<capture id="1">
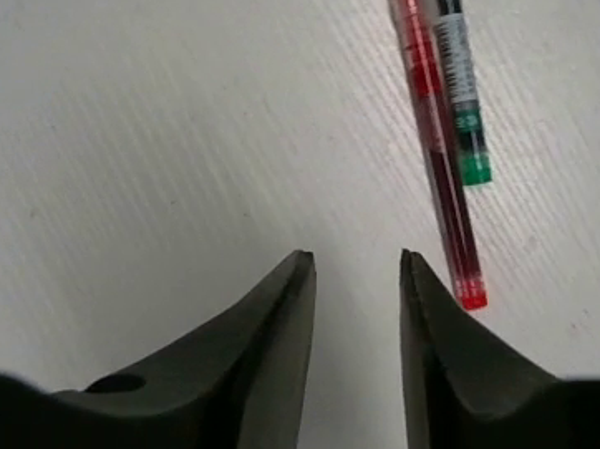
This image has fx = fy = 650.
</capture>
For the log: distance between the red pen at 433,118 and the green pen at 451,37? 1.1 inches
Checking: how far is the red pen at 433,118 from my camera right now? 8.5 inches
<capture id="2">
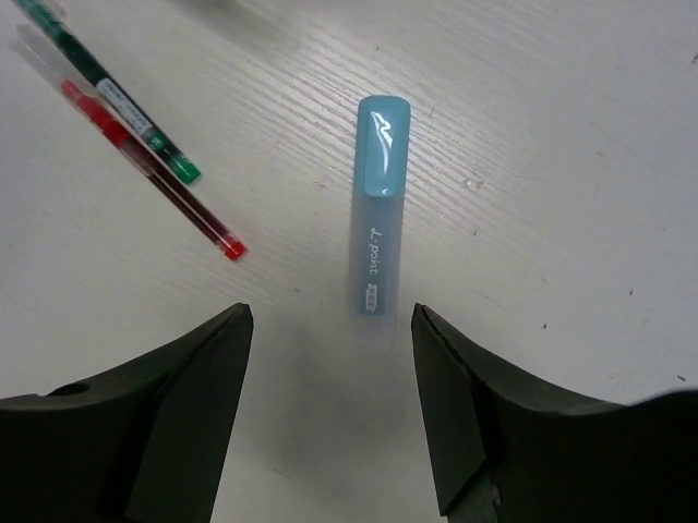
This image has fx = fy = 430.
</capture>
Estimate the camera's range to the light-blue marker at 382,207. 7.6 inches
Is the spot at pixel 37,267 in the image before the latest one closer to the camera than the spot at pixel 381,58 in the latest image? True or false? False
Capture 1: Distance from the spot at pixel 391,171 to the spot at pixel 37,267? 5.0 inches
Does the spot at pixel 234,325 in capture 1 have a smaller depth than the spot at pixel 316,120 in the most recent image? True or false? True
